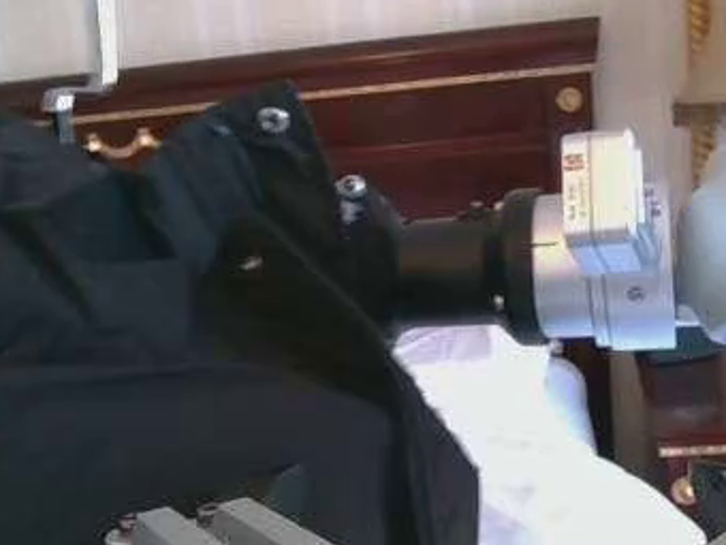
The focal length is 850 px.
The depth of the spot at pixel (82, 18) is 1.81 meters.
Seen from the camera, the spot at pixel (141, 16) lies at a depth of 1.78 meters.
From the lens, the spot at pixel (663, 43) is about 1.57 meters away.
A straight line from the spot at pixel (197, 41) to the spot at pixel (430, 13) would be 0.48 meters long.
The camera depth at the spot at pixel (242, 73) is 1.70 meters.
